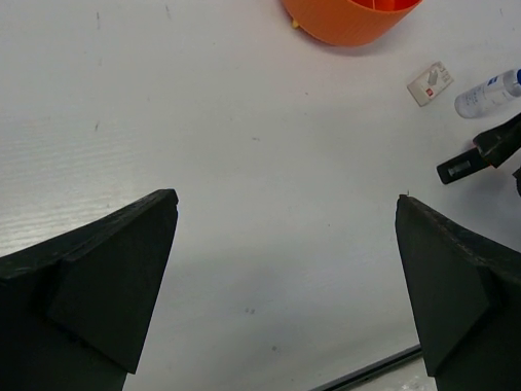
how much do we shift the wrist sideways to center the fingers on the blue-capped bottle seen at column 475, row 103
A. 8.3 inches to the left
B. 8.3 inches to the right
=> B
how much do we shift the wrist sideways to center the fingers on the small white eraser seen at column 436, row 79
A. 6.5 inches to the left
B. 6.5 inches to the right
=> B
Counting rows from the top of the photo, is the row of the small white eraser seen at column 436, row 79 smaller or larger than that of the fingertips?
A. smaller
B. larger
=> A
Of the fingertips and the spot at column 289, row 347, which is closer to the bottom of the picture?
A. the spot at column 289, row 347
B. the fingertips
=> A
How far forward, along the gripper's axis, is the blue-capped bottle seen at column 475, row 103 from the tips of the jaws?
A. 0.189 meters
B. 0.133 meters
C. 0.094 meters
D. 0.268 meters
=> D
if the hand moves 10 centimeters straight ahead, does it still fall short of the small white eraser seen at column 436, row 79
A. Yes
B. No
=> A
